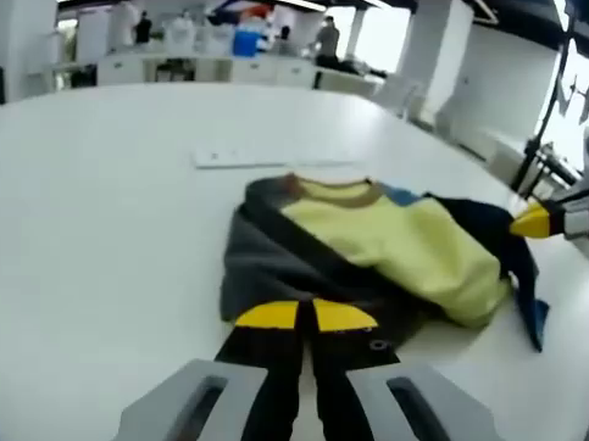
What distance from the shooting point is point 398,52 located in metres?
4.144

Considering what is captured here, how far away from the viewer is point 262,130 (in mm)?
462

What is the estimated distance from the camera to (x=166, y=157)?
32.5 centimetres

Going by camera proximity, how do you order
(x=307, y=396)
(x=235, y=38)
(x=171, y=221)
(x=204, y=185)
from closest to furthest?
(x=307, y=396), (x=171, y=221), (x=204, y=185), (x=235, y=38)

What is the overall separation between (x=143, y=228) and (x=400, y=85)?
2.602 metres

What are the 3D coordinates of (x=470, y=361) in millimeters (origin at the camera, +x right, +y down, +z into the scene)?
(146, 127, 160)

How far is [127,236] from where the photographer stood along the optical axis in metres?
0.204

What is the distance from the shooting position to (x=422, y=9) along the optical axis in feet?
9.566

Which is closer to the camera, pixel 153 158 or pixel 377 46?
pixel 153 158

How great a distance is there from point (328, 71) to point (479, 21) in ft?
12.697

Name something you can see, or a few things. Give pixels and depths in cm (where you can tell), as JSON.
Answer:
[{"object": "garment", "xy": [390, 246]}, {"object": "white table", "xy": [62, 222]}, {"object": "thin white marked strip", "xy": [257, 157], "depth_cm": 37.1}]

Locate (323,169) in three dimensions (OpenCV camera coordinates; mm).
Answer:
(44, -76, 383)

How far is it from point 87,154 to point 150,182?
152 mm

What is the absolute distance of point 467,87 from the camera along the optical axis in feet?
11.637

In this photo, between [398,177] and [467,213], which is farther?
[398,177]

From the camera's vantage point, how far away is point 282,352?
75 mm

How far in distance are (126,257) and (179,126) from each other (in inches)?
12.54

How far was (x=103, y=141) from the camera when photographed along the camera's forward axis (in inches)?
12.83
